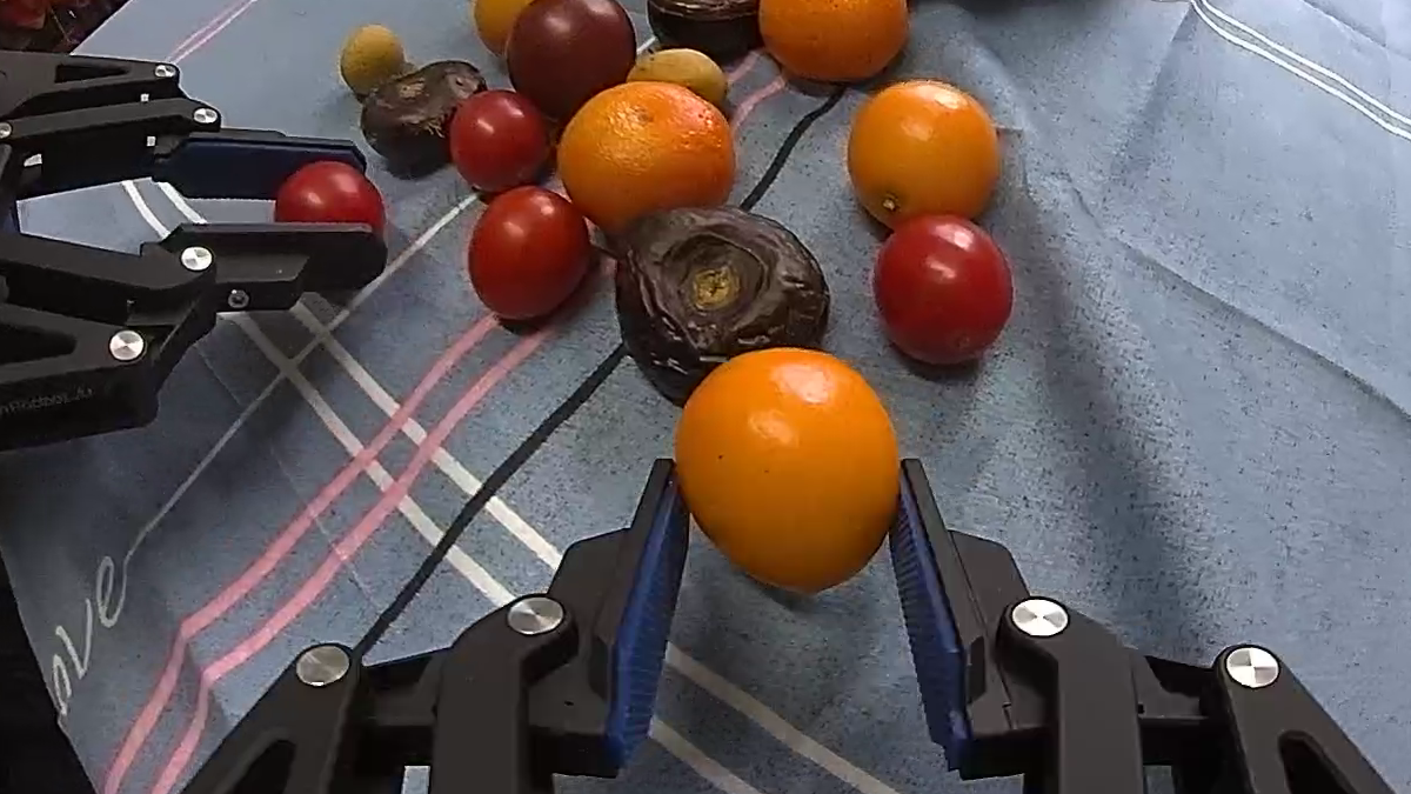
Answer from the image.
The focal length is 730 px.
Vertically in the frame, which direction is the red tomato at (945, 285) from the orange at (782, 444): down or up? up
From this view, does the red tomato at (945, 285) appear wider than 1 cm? yes
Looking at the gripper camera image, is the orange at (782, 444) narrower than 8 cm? yes
